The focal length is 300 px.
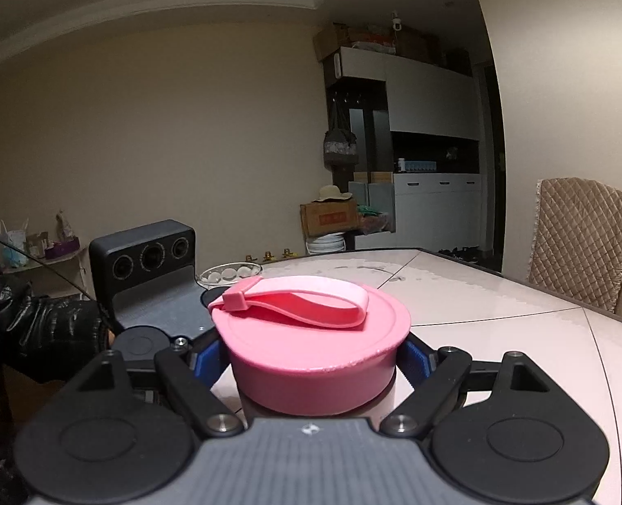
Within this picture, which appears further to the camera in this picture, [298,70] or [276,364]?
[298,70]

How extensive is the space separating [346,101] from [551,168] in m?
1.721

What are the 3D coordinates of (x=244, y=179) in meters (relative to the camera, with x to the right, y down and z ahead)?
(-0.491, -0.547, 2.188)

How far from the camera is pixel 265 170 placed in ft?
7.273

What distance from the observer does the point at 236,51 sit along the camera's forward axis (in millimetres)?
1960

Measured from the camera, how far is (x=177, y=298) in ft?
0.734

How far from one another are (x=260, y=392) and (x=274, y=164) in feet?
7.418

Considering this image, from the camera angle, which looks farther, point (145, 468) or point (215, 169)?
point (215, 169)

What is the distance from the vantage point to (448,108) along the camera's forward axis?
6.915 ft

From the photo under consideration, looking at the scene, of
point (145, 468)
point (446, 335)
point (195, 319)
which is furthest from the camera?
point (446, 335)

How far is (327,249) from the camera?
2.180m

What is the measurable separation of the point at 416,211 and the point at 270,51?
68.47 inches

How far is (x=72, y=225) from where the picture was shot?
5.998 feet

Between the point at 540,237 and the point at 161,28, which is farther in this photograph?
the point at 161,28

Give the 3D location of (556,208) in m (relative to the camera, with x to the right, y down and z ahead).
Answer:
(0.847, -0.162, 0.791)

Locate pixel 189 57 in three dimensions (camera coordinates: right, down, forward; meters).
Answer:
(-0.937, -1.517, 1.863)

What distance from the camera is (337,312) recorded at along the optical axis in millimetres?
137

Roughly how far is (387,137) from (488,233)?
47.78 inches

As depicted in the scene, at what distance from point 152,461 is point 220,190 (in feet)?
7.413

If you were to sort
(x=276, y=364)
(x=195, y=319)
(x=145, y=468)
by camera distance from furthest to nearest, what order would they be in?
(x=195, y=319) → (x=276, y=364) → (x=145, y=468)

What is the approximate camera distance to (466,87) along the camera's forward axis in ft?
6.813

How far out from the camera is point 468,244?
2.442m

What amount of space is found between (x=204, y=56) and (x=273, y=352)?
2.513m
